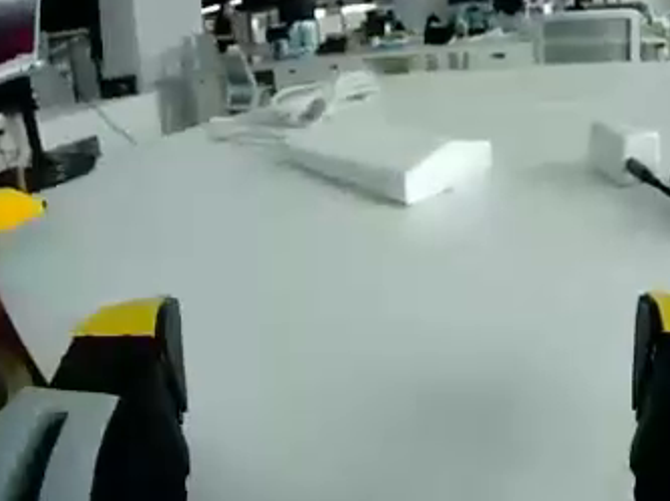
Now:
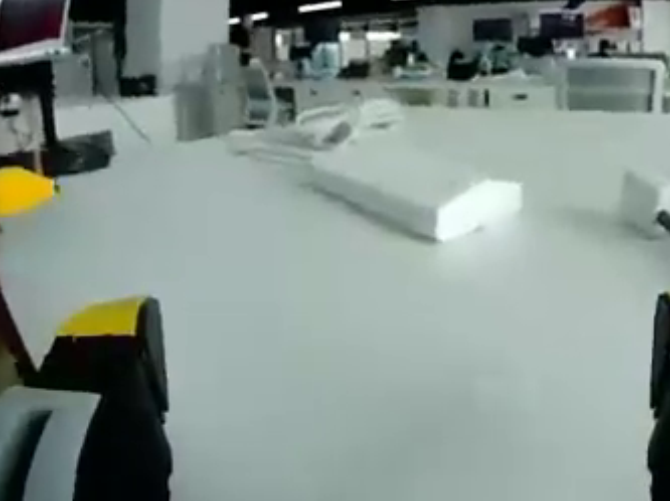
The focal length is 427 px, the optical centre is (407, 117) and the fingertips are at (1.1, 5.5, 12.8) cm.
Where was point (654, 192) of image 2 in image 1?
[621, 139]
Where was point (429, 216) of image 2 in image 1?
[398, 180]
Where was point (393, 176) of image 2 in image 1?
[366, 146]
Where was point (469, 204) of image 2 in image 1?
[437, 165]
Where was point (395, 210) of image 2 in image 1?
[368, 179]
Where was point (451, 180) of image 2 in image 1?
[421, 144]
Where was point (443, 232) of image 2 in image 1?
[412, 195]
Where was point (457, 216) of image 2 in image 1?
[424, 178]
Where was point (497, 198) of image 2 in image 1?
[465, 157]
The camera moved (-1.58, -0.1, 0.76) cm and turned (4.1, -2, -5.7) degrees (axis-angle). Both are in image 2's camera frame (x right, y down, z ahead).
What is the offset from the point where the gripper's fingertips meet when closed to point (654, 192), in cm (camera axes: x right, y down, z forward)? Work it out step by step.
In image 1: (621, 139)
Lens distortion: too large to triangulate
Depth ≈ 24.8 cm
Right of the camera ≈ 16.6 cm
Down from the camera ≈ 5.0 cm
From the fingertips = (right, down, depth) - fingertips = (16.6, 5.0, 24.8) - (1.1, 5.5, 12.8) = (15.5, -0.5, 12.0) cm
Would closing now pinch that exact spot? no
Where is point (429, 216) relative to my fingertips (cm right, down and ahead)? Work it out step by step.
In image 1: (398, 180)
Lens distortion: small
Corrected for the turn = (398, 180) rotated by (-4.1, 2, 5.7) degrees = (405, 211)
Parallax in x = 405 - 429 = -24 px
Pixels from centre = 405 - 407 = -2 px
Depth = (focal length * move right - pixels from centre * move ahead) / parallax = (427 * (-1.58) - (-2) * 0.76) / (-24) = (-674.66 - (-1.52)) / (-24) = -673.14 / (-24) = 28.0 cm
Right of the camera = (x - centre x) * depth / focal length = (429 - 407) * 28.0 / 427 = 1.4 cm
Down from the camera = (y - centre y) * depth / focal length = (216 - 117) * 28.0 / 427 = 6.5 cm
From the fingertips = (right, down, depth) - fingertips = (1.4, 6.5, 28.0) - (1.1, 5.5, 12.8) = (0.3, 1.0, 15.2) cm
Would closing now pinch that exact spot? no
